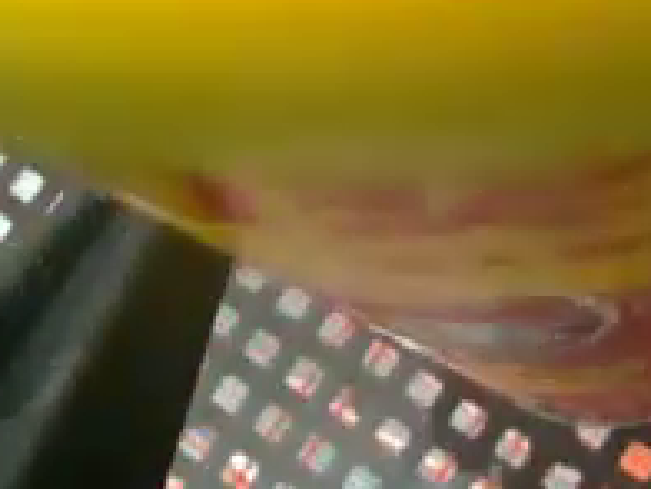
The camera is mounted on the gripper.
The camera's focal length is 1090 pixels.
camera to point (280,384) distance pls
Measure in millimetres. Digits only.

240

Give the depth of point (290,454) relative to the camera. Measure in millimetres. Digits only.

237

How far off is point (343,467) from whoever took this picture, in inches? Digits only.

9.2

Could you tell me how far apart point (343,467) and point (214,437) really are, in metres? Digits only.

0.028

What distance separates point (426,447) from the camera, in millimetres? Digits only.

229

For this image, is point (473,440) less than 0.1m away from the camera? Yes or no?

No.

